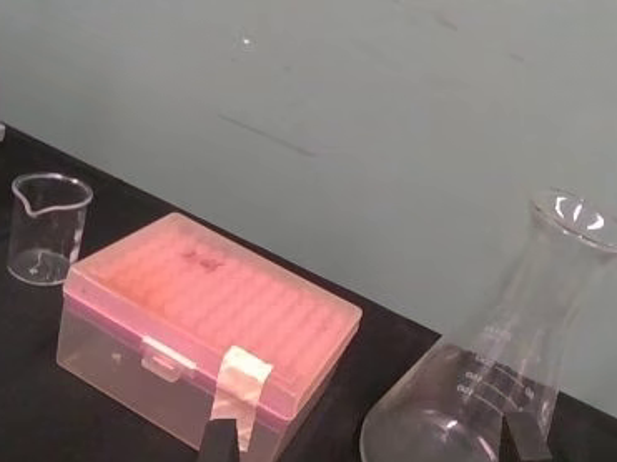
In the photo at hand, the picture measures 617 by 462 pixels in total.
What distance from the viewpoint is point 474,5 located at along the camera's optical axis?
0.587 metres

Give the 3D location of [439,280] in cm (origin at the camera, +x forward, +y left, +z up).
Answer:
(69.6, -14.0, -5.2)

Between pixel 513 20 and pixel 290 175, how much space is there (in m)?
0.278

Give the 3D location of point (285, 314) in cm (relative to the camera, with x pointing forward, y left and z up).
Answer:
(30.6, 1.1, -3.9)

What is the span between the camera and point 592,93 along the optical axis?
0.577 metres

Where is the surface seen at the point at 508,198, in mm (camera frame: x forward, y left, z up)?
(639, -197, 32)

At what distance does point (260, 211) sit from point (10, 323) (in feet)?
1.441

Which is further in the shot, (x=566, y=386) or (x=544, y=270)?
(x=566, y=386)

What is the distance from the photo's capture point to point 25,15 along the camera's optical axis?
76.5 centimetres

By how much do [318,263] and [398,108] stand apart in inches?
7.91

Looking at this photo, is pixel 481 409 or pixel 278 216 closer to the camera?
pixel 481 409

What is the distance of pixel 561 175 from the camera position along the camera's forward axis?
0.613m

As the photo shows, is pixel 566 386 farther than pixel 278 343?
Yes

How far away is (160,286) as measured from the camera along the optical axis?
0.966 ft

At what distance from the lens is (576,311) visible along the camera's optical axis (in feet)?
0.837

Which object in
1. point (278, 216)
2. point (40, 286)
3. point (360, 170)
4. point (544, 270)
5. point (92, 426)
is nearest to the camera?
point (544, 270)

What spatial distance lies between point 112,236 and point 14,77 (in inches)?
19.64

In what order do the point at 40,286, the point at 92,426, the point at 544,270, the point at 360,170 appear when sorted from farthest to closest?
the point at 360,170 > the point at 40,286 > the point at 92,426 > the point at 544,270

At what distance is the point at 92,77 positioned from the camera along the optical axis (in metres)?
0.763

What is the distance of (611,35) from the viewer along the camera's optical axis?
55.5 centimetres

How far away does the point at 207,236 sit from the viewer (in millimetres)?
340

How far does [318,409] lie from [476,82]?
0.392m

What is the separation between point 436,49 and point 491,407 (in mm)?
430
